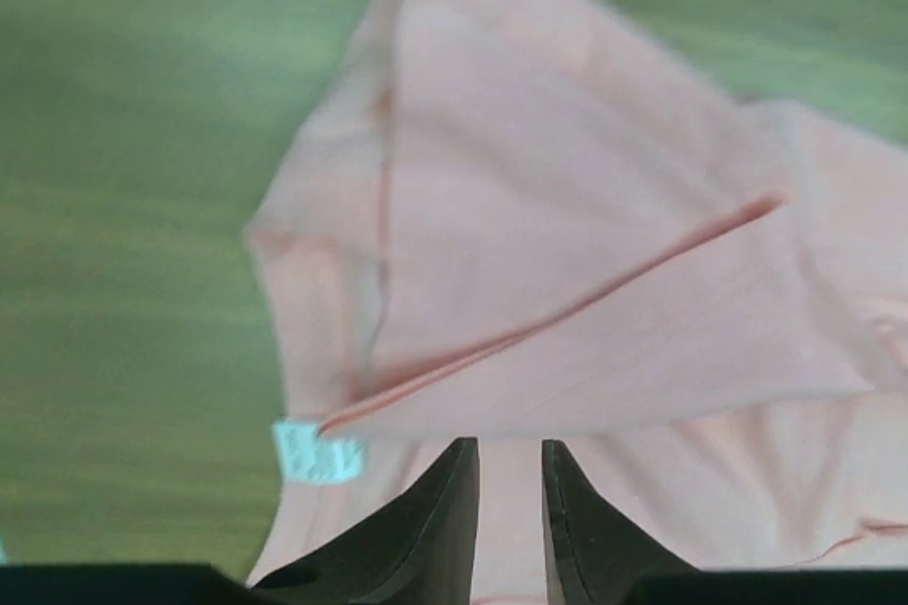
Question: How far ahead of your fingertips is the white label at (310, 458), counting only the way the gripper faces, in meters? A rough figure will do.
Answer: The white label at (310, 458) lies ahead of the gripper tips, along the gripper axis, by 0.06 meters.

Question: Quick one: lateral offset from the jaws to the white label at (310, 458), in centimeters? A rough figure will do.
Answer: The side-to-side move that centers the gripper on the white label at (310, 458) is 8 centimeters left.

